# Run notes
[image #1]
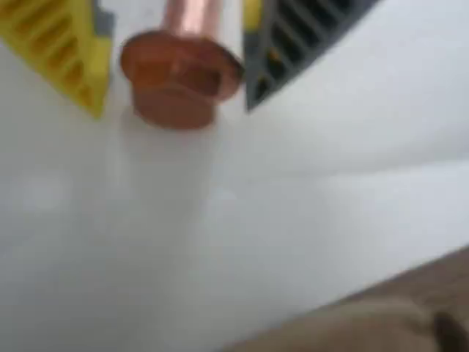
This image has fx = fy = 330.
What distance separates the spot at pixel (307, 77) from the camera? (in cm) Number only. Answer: 10.6
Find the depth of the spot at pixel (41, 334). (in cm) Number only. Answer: 14.7
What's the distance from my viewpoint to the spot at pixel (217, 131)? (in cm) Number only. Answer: 11.4
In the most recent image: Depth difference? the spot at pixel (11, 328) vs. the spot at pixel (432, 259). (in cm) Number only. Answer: 3.3
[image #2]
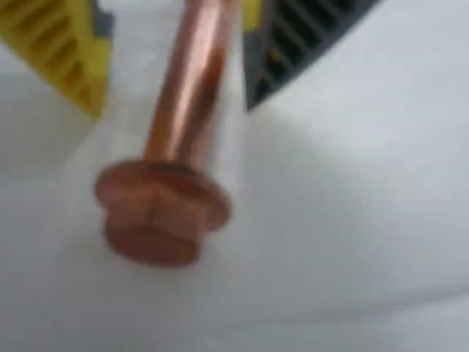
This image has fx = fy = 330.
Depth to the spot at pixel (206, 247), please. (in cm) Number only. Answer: 13.3
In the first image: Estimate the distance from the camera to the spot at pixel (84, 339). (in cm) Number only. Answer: 14.5
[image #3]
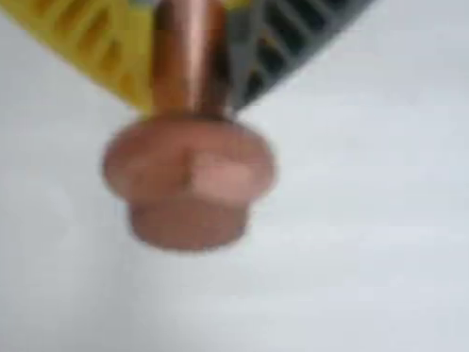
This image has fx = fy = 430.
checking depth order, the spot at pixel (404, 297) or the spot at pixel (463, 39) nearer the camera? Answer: spot at pixel (463, 39)
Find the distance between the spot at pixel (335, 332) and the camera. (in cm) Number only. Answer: 18.9
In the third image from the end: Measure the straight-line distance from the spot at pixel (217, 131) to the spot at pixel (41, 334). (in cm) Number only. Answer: 12.0
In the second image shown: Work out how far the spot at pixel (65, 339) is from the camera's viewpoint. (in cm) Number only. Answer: 15.3
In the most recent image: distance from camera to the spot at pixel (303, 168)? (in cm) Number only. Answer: 16.3
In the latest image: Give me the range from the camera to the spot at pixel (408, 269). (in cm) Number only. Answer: 18.0
